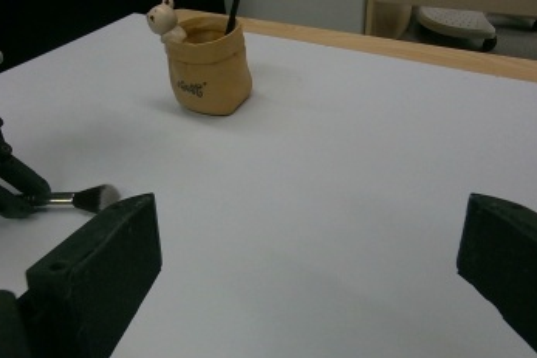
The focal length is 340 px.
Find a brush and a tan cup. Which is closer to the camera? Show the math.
Brush: pixel (93, 199), depth ≈ 25.8 cm
Tan cup: pixel (209, 68), depth ≈ 31.0 cm
Depths: 25.8 < 31.0
Closer: brush
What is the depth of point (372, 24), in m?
1.425
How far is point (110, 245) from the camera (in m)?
0.069
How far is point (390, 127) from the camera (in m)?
0.307
